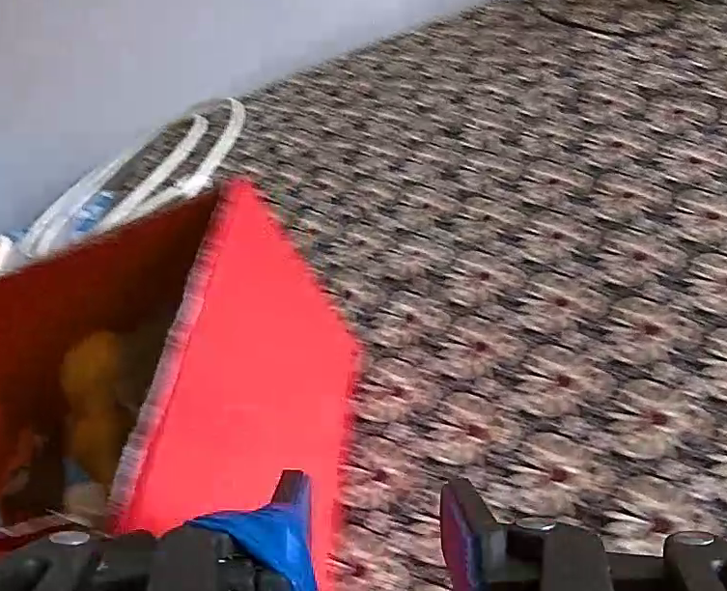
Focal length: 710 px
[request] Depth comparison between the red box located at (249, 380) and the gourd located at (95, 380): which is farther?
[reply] Farther: the gourd
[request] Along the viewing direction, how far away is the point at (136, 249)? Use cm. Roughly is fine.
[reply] Roughly 36 cm from the viewpoint.
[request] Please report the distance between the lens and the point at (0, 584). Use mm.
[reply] That's 70 mm.
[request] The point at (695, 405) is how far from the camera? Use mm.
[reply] The depth is 282 mm.
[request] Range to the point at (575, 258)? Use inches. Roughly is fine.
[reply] About 15 in.
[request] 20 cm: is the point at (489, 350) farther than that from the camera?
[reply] yes
